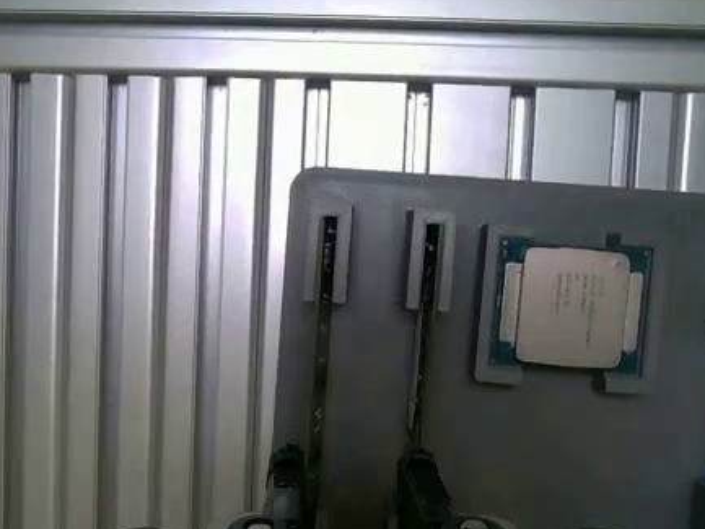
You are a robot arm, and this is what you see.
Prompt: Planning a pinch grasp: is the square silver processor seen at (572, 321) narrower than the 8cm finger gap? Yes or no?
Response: Yes

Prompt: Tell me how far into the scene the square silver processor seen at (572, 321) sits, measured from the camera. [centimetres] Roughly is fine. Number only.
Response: 23

